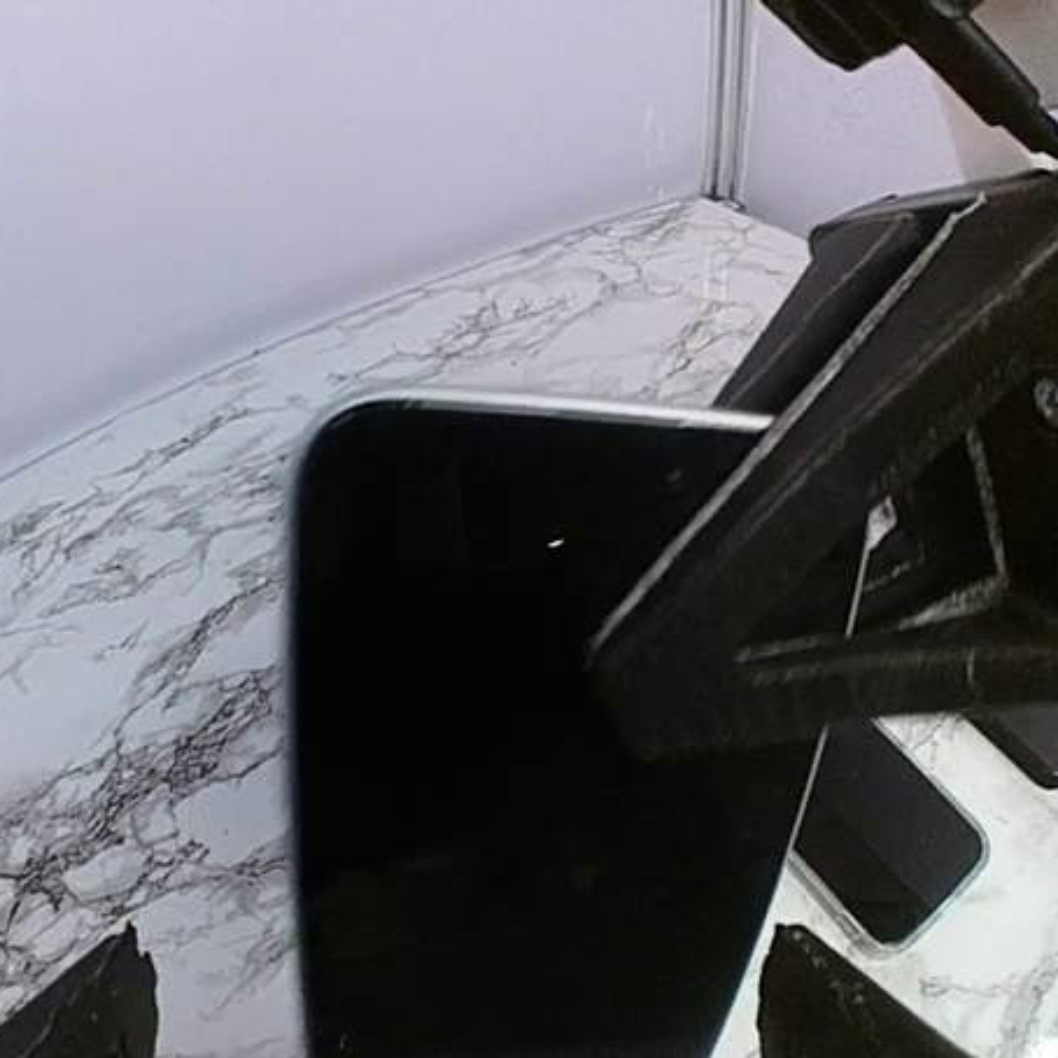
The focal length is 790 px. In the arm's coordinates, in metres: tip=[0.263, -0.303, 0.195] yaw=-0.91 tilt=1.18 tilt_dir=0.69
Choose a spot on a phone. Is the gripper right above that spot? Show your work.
Phone: pixel (483, 746)
Where the gripper would land: (468, 1022)
Offset right in the picture ≈ 0.004 m
Offset up in the picture ≈ 0.027 m
Picture right, in the arm's axes = (cos(yaw), sin(yaw)) = (cos(-0.91), sin(-0.91)) = (0.614, -0.790)
Picture up, in the arm's axes = (-sin(yaw), cos(yaw)) = (0.790, 0.614)
Move = offset right × picture right + offset up × picture up = 0.004 × (0.614, -0.790) + 0.027 × (0.790, 0.614) = (0.024, 0.013) m
Goal = tip + move = (0.263, -0.303) + (0.024, 0.013) = (0.287, -0.290) m
Distance to move = √(0.024² + 0.013²) = 0.027 m
Lined up (within 0.02 m)? 0.027 ≥ 0.02, so no
